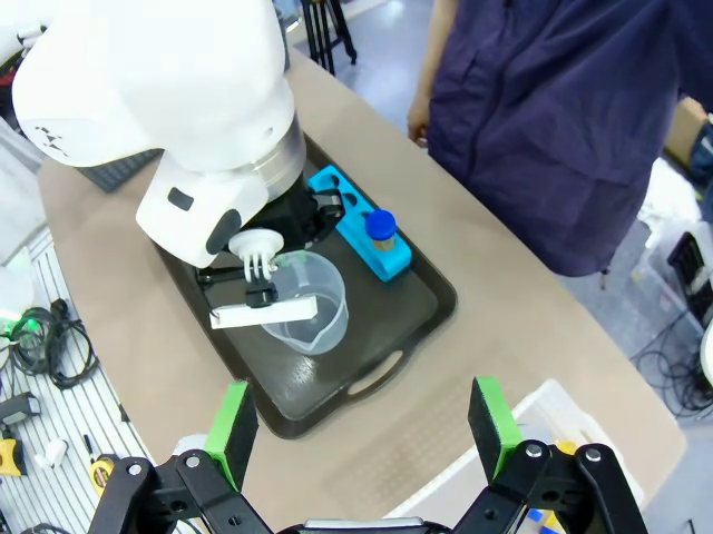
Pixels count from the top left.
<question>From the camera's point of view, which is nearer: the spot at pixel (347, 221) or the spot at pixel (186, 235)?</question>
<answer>The spot at pixel (186, 235)</answer>
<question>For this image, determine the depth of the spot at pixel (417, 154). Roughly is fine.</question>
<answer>61 centimetres</answer>
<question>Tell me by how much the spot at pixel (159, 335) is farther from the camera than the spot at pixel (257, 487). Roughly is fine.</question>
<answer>8 centimetres</answer>
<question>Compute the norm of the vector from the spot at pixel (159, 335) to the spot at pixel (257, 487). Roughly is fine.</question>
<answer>26 centimetres</answer>
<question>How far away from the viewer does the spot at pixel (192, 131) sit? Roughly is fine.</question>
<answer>18 centimetres</answer>
